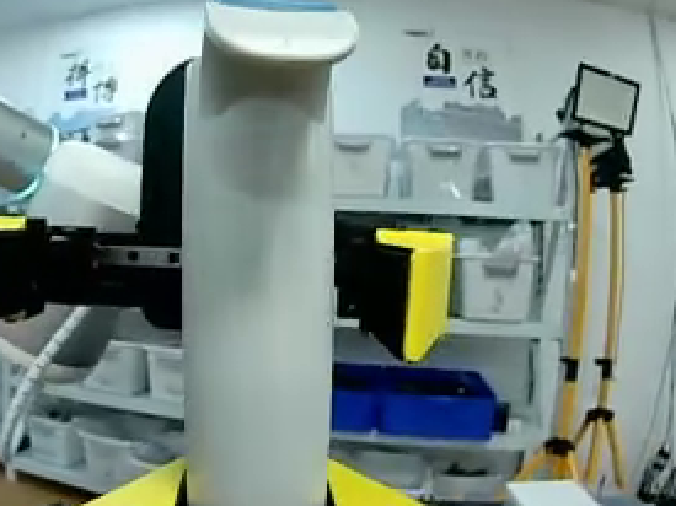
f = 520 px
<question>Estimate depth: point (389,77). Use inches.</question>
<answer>Roughly 96.1 inches.</answer>
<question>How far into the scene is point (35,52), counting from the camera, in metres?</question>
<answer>Its depth is about 2.658 metres.</answer>
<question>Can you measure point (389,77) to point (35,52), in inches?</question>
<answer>approx 84.6 inches</answer>
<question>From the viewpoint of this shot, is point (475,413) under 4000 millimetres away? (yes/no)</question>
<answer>Yes.</answer>
